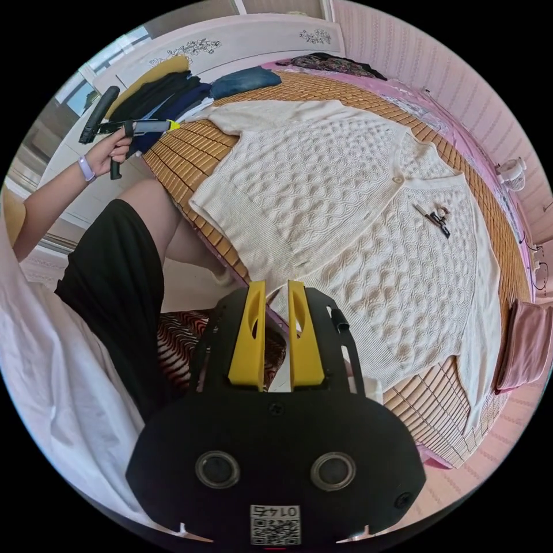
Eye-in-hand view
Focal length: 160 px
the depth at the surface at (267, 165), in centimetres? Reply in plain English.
The surface at (267, 165) has a depth from the camera of 22.9 cm.
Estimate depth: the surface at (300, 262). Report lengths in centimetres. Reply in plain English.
Seen from the camera, the surface at (300, 262) lies at a depth of 19.9 cm.
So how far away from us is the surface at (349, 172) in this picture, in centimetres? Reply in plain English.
From the viewpoint of this photo, the surface at (349, 172) is 20.8 cm away.
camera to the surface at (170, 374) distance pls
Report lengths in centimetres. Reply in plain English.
The photo places the surface at (170, 374) at a depth of 20.6 cm.
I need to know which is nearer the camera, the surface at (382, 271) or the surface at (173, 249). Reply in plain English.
Comparing how far the surface at (382, 271) and the surface at (173, 249) are from the camera, the nearer is the surface at (382, 271).
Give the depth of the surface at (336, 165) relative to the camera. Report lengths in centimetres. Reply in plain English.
The surface at (336, 165) has a depth from the camera of 21.3 cm.
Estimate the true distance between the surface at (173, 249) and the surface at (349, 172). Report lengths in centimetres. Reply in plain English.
The surface at (173, 249) and the surface at (349, 172) are 43.9 cm apart.
